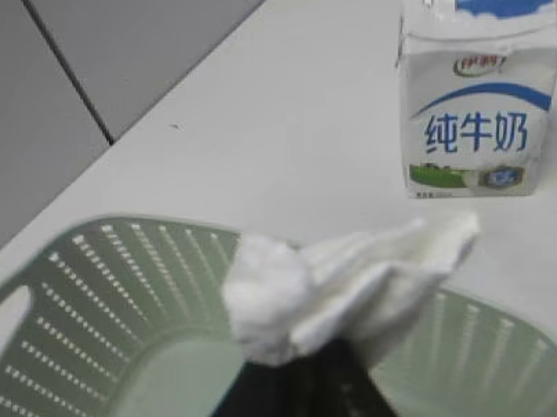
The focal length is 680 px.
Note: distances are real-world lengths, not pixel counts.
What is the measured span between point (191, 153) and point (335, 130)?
87 millimetres

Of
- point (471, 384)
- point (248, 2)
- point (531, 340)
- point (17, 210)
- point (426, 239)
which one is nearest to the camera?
point (426, 239)

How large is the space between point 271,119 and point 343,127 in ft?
0.148

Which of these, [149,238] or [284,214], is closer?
[149,238]

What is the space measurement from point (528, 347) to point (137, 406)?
0.602 feet

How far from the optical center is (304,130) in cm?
40.2

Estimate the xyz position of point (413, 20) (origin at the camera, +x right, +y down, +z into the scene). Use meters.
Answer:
(0.057, -0.080, 0.287)

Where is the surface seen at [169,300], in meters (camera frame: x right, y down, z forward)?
(-0.051, 0.043, 0.319)

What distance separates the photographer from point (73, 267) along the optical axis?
28.2cm

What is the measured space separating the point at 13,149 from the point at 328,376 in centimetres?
31.0

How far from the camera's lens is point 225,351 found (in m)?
0.328

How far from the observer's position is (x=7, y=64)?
0.340m

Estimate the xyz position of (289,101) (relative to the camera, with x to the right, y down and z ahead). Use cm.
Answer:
(0.7, -6.6, 41.8)

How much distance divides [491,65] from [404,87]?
37 mm

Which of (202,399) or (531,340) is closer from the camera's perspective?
(531,340)

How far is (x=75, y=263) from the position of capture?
0.281 m

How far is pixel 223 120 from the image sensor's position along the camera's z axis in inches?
16.46

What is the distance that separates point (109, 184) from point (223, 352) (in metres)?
0.136

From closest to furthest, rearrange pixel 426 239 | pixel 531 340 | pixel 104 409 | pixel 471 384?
1. pixel 426 239
2. pixel 531 340
3. pixel 471 384
4. pixel 104 409

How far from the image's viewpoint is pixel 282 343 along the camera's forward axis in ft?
0.344

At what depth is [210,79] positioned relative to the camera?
440mm

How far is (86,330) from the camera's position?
0.299 m
